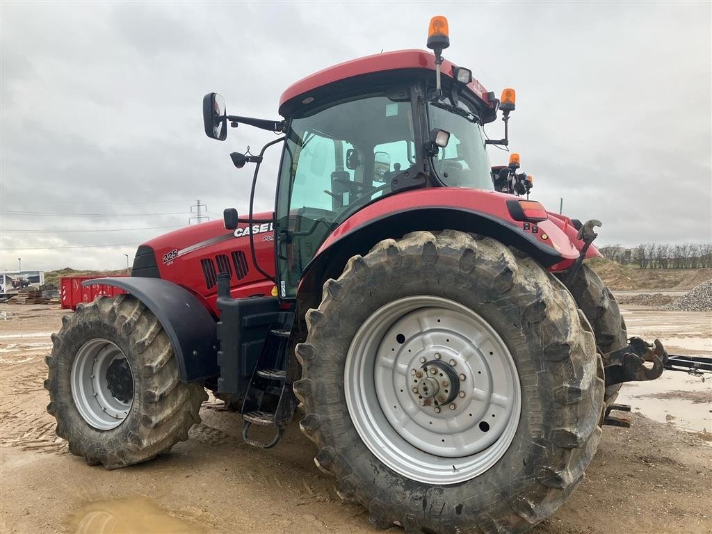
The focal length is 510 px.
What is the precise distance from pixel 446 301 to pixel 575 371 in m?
0.66

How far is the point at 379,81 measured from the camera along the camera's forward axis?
3217 millimetres

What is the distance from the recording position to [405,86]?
124 inches

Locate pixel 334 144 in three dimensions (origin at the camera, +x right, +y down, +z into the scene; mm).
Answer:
(-151, -844, 3492)

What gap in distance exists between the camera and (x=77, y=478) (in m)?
3.53

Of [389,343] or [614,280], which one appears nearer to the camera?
[389,343]

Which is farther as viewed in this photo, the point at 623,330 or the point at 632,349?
the point at 623,330

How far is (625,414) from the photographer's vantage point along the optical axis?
16.1 feet

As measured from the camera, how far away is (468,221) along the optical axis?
273cm

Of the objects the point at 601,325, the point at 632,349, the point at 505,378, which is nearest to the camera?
the point at 505,378

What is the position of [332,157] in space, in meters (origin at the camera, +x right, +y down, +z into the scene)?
(-0.17, -0.76, 3.52)

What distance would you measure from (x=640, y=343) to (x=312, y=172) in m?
2.47

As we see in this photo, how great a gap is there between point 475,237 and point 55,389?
3.54 meters

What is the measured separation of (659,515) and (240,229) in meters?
3.39

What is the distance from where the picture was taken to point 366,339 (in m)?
2.80

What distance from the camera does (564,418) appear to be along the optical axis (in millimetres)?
2176

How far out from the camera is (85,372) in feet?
13.4

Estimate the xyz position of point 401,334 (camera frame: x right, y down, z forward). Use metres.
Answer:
(0.25, 0.38, 2.82)

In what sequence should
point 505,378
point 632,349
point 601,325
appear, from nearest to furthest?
point 505,378, point 632,349, point 601,325

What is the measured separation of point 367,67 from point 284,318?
5.88ft

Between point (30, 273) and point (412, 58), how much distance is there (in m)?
54.1

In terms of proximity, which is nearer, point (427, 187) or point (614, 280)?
point (427, 187)

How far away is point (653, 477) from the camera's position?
3.30 m
